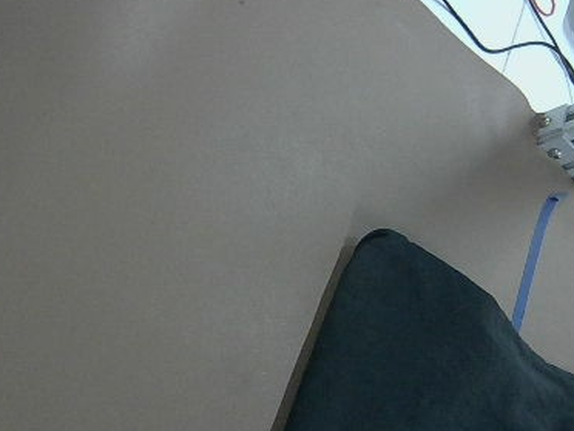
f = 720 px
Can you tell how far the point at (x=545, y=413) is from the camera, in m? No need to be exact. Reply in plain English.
The point at (x=545, y=413) sits 0.49 m from the camera.
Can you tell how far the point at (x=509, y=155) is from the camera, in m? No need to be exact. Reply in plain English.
The point at (x=509, y=155) sits 0.54 m from the camera.
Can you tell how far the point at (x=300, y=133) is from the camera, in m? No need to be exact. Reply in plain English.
The point at (x=300, y=133) sits 0.43 m from the camera.
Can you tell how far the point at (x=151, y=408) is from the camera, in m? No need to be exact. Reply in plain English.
The point at (x=151, y=408) sits 0.34 m from the camera.
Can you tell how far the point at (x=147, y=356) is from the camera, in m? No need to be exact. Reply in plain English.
The point at (x=147, y=356) sits 0.34 m from the camera.
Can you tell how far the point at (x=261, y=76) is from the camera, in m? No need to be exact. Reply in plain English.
The point at (x=261, y=76) sits 0.43 m from the camera.
